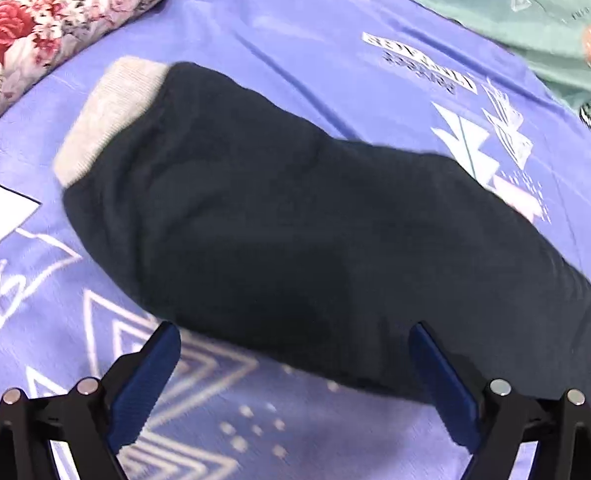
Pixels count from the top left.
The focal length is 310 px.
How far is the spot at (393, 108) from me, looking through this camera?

About 0.274 m.

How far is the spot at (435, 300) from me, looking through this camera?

About 0.160 m.

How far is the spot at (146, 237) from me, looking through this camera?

About 0.125 m.

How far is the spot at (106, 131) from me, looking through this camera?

About 0.131 m.

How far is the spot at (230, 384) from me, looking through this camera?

About 0.128 m.

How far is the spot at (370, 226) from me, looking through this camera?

About 0.173 m.

